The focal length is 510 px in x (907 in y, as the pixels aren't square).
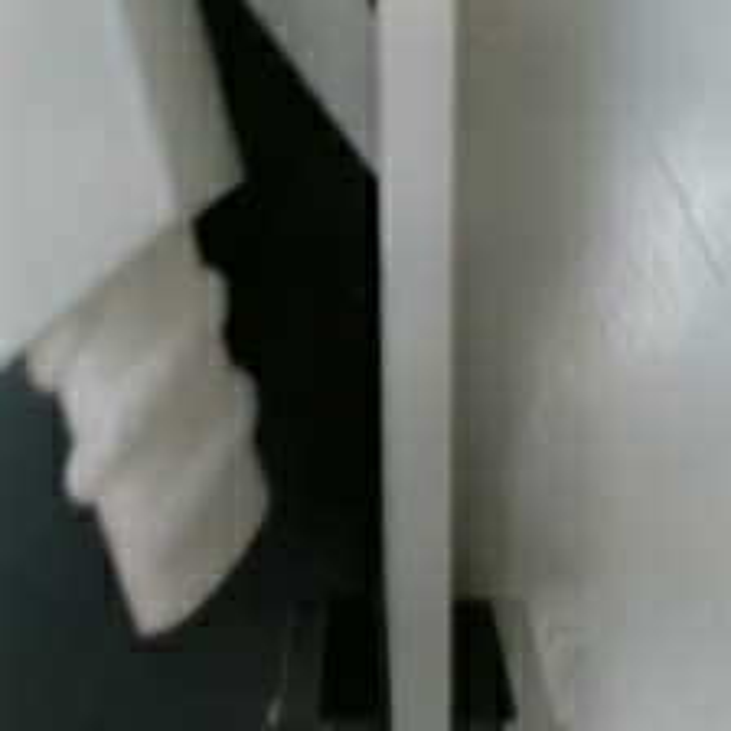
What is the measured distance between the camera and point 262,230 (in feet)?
0.27

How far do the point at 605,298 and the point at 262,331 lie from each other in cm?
5.3

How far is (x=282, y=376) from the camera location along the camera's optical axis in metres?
0.09

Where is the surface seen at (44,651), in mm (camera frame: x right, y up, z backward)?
(-60, -30, -94)

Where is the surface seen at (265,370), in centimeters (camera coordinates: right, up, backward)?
(-1.8, -0.1, -8.6)

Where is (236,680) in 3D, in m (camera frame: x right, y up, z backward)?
(-0.025, -0.033, -0.095)

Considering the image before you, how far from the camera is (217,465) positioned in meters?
0.07

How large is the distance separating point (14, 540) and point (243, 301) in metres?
0.05

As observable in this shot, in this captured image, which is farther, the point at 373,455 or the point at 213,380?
the point at 373,455

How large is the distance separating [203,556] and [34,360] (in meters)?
0.03

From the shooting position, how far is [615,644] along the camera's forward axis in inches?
3.17

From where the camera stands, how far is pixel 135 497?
6.5cm

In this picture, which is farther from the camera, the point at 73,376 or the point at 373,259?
the point at 373,259

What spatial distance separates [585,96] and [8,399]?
9.5 cm

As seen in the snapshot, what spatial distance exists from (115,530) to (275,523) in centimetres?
2.9

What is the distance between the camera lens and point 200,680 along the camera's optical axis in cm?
9.5

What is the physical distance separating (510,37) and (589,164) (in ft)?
0.05

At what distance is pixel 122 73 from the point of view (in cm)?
5.4

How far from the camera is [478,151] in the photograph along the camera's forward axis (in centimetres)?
7.1

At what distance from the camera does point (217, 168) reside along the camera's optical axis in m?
0.07
